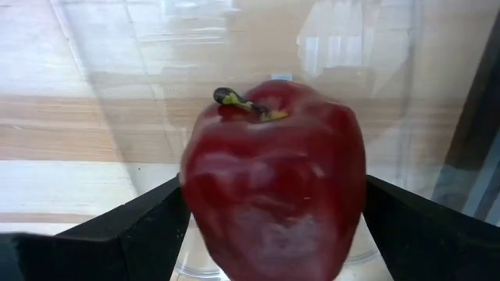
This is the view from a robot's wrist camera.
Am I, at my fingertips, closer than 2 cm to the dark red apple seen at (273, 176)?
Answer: No.
